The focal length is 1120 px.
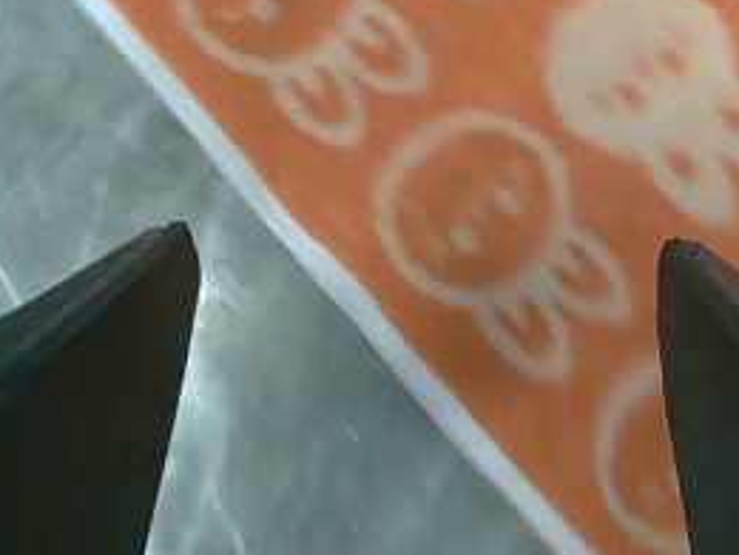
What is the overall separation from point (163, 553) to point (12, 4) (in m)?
0.14

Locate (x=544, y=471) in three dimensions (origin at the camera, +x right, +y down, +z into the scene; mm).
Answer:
(43, 46, 275)

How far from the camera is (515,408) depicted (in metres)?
0.27

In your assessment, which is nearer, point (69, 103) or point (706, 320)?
point (706, 320)

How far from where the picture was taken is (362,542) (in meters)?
0.28

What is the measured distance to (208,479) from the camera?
0.28 m

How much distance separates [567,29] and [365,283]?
3.21 inches

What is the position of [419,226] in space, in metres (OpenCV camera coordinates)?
(0.013, -0.013, 0.275)

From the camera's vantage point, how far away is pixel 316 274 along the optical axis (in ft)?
0.91

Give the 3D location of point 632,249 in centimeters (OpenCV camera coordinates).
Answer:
(6.6, -0.7, 27.6)

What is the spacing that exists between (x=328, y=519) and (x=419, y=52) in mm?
115

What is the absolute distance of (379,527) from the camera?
27.7cm

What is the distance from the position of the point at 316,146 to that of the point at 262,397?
0.06 meters

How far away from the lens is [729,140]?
0.28 m

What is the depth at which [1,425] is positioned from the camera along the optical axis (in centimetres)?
9.6

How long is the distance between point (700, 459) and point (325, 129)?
0.17 m

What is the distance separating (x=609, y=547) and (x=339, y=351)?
8.1cm

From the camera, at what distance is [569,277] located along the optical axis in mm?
277

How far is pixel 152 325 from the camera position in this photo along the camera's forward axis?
0.14m
